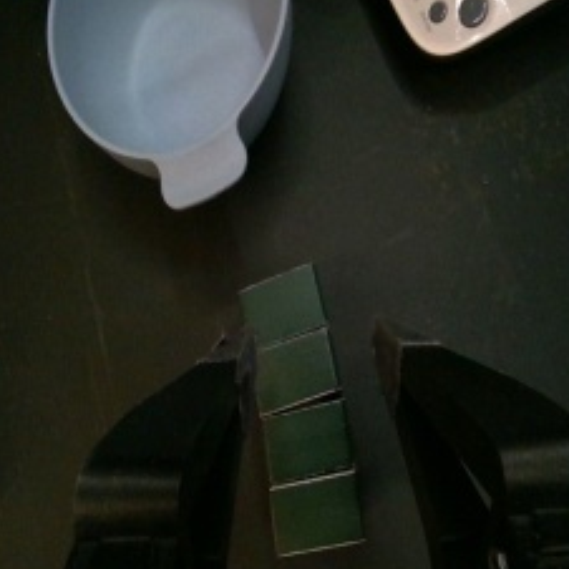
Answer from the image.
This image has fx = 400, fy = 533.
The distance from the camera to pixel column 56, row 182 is 23.2 cm.
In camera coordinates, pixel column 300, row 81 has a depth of 22.2 cm.
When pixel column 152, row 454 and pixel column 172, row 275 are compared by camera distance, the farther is pixel column 172, row 275.
